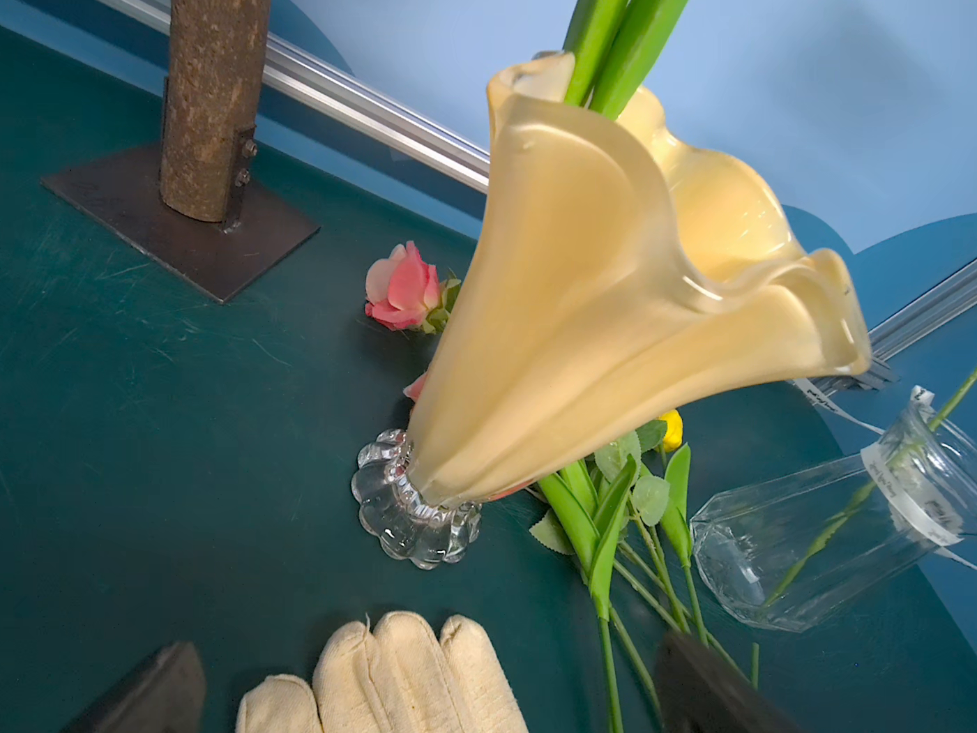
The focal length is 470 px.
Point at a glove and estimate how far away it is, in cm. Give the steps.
Position in the image: (408, 697)
Edge pixels: (256, 687), (509, 687)
Size in the image = 509 - 256 = 253 px
Real size ~ 12.6 cm
Depth = focal length * real size / size in the image = 470 * 12.6 / 253 = 23.4 cm
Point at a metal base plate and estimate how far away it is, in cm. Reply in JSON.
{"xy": [217, 259], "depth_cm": 33.5}
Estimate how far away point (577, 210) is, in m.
0.134
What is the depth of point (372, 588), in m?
0.252
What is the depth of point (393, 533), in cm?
27.0
